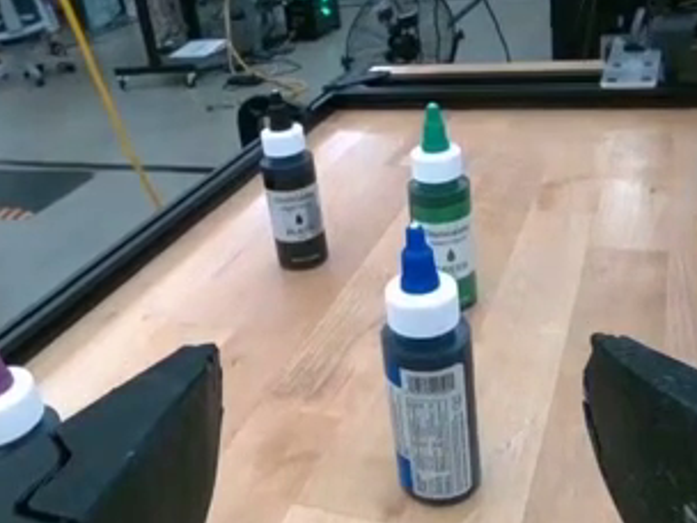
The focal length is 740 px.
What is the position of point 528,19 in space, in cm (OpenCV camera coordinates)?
(77.8, -105.1, 319.3)

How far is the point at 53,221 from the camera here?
9.007 feet

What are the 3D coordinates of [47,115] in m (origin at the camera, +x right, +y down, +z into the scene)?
(-1.687, -0.814, 4.063)

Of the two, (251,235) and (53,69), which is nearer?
(251,235)

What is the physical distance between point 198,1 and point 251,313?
4.312m

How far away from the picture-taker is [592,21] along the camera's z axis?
1.032 m

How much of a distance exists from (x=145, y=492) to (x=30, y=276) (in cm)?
249.5

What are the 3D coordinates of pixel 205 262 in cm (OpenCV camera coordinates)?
(-10.4, 0.0, 53.5)

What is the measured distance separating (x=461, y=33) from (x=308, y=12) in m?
1.276

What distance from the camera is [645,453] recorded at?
0.091 metres

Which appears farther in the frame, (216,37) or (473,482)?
(216,37)

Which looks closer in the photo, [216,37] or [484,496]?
[484,496]

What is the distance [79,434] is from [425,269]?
20.9cm

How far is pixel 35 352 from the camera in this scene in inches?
17.91

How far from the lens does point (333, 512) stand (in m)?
0.316

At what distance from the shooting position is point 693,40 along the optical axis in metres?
0.447

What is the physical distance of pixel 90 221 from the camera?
269.8cm

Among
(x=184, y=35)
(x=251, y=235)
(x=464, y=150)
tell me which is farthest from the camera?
(x=184, y=35)

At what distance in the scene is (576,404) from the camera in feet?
1.160

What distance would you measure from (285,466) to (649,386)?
0.273 m

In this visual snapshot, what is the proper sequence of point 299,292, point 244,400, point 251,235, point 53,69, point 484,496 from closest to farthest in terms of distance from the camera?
point 484,496, point 244,400, point 299,292, point 251,235, point 53,69

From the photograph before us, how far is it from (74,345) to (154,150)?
9.608 feet

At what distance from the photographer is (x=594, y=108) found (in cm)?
70.6
